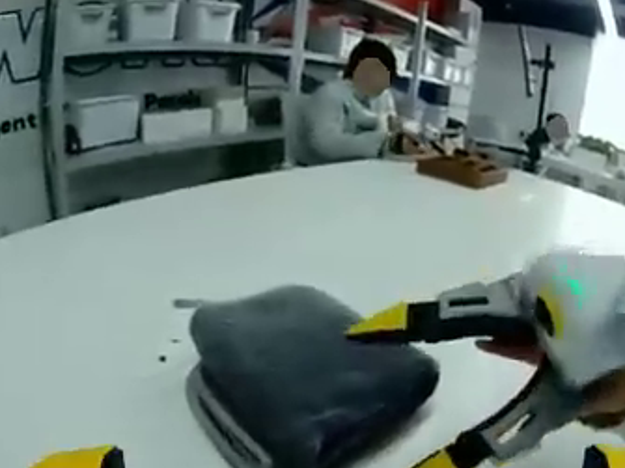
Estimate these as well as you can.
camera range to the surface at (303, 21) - 2.30 m
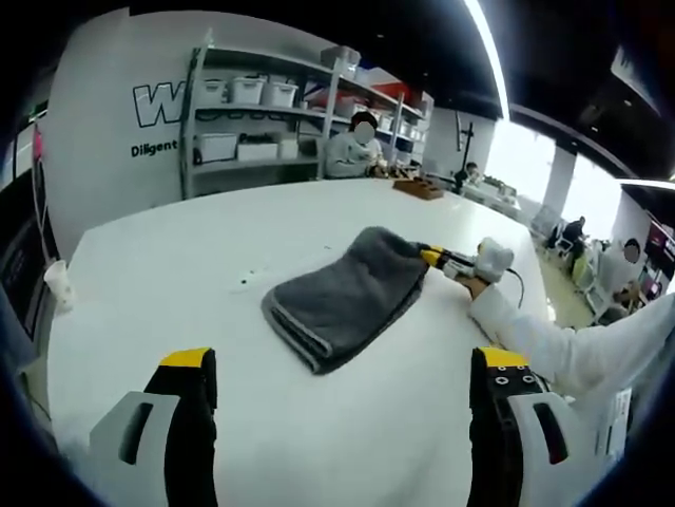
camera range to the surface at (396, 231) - 0.71 m
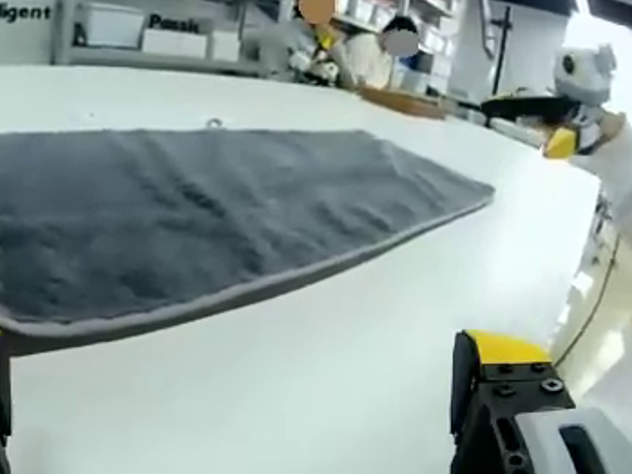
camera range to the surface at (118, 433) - 0.12 m
